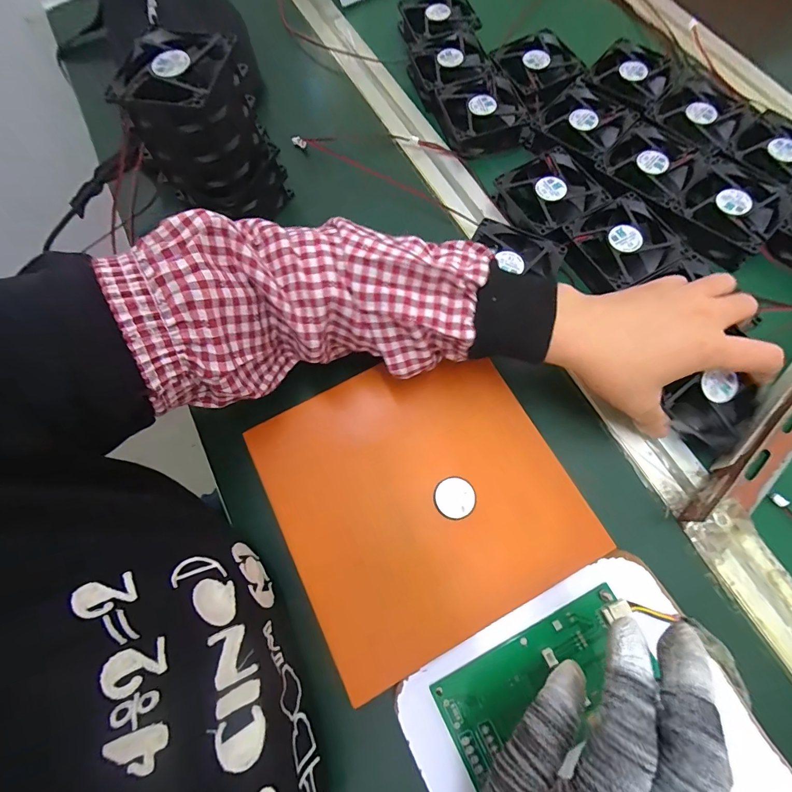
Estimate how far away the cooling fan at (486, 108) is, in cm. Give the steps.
Opposite edges: (442, 131), (520, 102)
True size: about 8.9 cm
Apparent size = sqrt((520 - 442)^2 + (131 - 102)^2) = 83 px
Focal length: about 400 px
Distance = focal length * true size / apparent size = 400 * 8.9 / 83 = 42.9 cm
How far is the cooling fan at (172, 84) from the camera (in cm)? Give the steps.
Opposite edges: (110, 84), (255, 100)
True size: about 11.4 cm
Apparent size = sqrt((255 - 110)^2 + (100 - 84)^2) = 146 px
Distance = focal length * true size / apparent size = 400 * 11.4 / 146 = 31.2 cm
